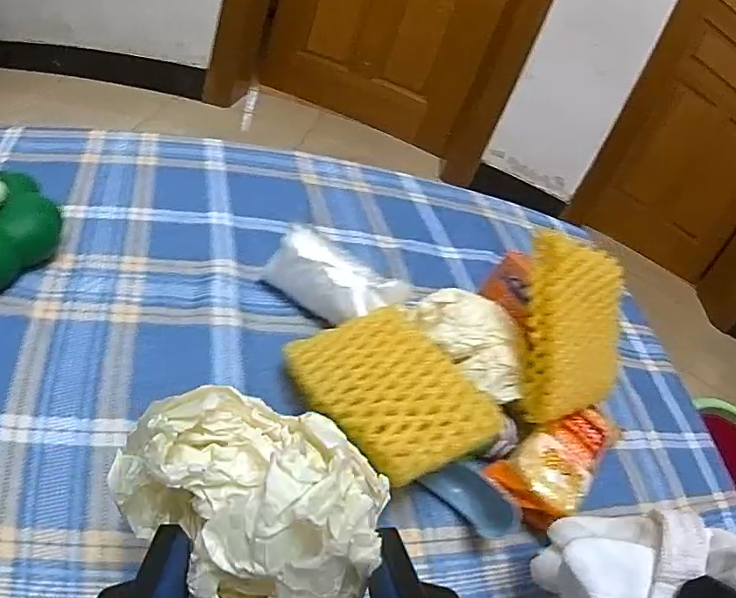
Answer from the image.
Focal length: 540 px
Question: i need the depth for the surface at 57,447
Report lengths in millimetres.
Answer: The surface at 57,447 sits about 170 millimetres away.

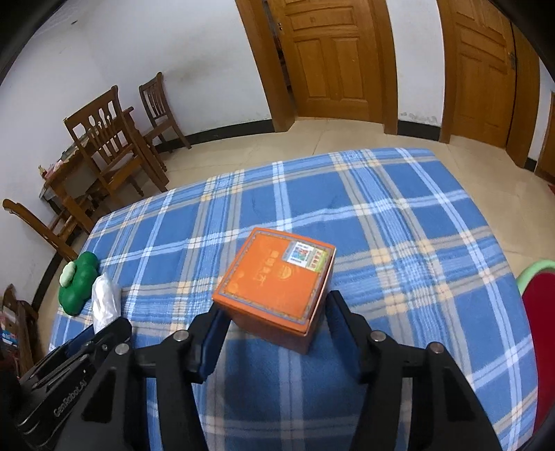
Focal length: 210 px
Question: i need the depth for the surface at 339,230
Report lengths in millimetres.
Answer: The surface at 339,230 sits about 158 millimetres away.

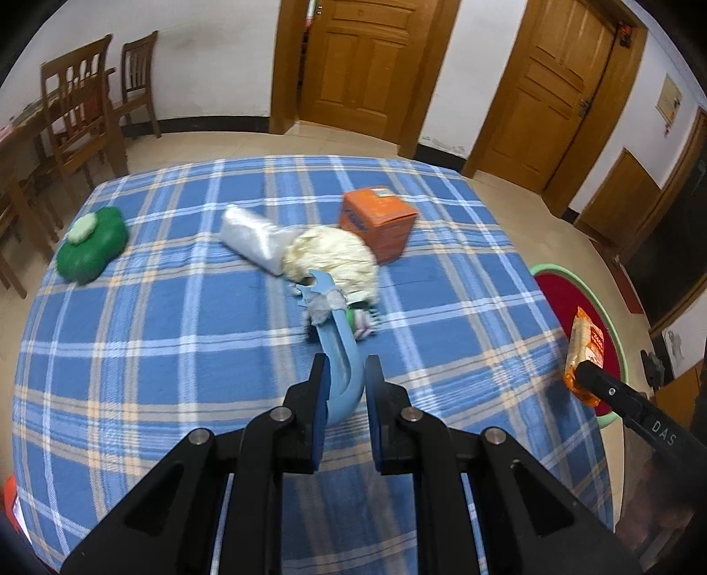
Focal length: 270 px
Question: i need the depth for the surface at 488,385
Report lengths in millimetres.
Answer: The surface at 488,385 sits about 176 millimetres away.

